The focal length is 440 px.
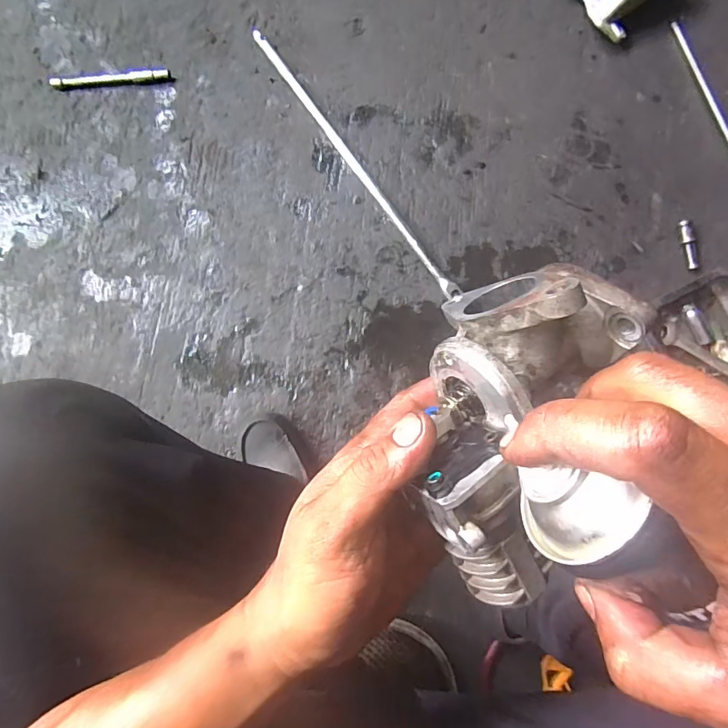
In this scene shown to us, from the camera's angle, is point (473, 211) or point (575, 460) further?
point (473, 211)

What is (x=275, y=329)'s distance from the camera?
71.4cm

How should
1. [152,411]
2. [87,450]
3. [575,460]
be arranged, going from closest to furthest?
1. [575,460]
2. [87,450]
3. [152,411]

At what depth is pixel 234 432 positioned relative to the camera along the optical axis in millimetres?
697

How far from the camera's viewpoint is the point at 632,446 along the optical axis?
4.56 inches

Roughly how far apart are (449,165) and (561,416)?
0.701 metres

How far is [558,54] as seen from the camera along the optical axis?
75.1 centimetres

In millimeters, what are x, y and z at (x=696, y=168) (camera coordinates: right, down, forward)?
(540, -317, 722)

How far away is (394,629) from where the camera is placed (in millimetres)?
615

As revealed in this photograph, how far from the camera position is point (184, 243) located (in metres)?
0.733

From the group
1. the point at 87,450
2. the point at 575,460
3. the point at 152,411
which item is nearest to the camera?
the point at 575,460

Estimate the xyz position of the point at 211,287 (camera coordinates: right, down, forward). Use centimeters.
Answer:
(-24.7, -12.4, 72.3)

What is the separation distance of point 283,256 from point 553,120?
501 millimetres

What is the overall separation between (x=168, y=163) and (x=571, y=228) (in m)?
0.674

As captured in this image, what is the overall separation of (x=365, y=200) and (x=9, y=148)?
2.006ft

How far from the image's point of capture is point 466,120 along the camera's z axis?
742mm

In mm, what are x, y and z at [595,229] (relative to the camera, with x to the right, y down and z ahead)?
(372, -217, 716)

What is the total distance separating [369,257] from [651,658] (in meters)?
0.640

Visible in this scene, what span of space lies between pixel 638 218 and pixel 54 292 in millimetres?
953

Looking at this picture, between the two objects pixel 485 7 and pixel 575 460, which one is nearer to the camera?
pixel 575 460

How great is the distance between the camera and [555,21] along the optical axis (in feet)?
2.501

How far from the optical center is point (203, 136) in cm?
75.5
